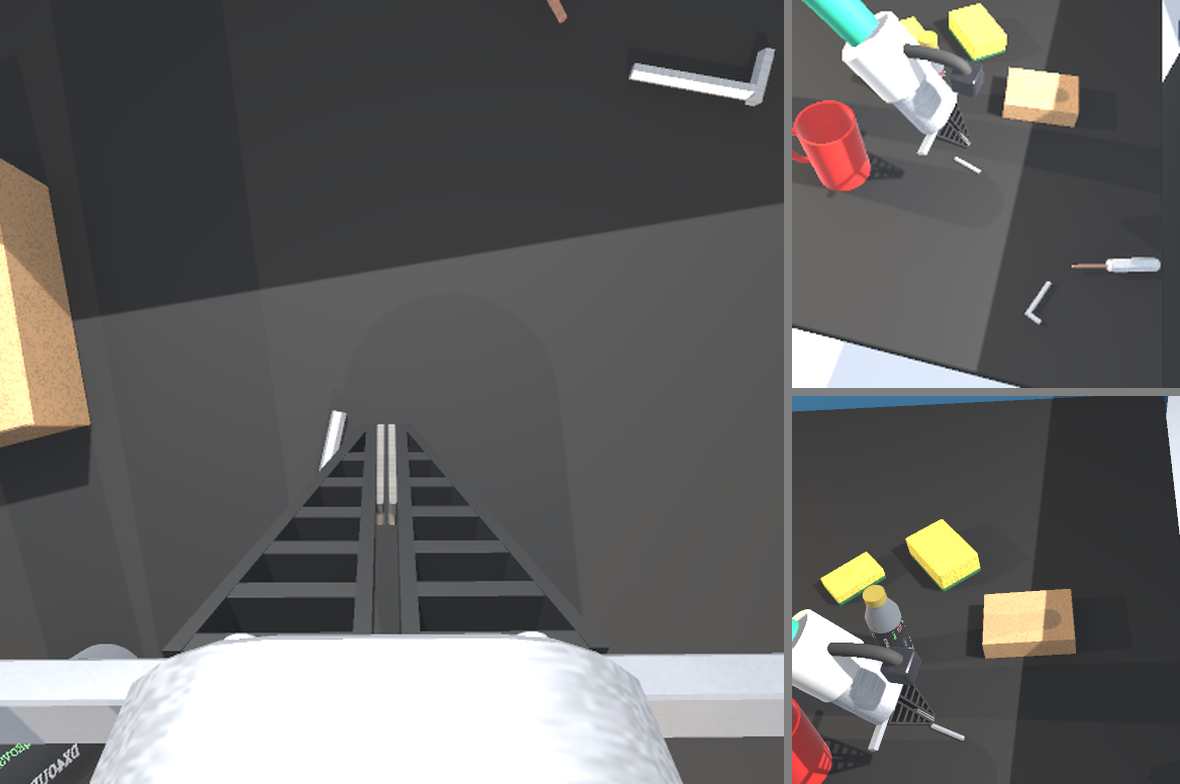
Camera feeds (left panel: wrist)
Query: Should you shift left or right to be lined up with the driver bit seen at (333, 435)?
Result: left
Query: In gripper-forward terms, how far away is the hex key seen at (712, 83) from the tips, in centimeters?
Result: 16.4 cm
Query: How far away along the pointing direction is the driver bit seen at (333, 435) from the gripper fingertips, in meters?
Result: 0.087 m
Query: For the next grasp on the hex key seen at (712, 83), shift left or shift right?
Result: right
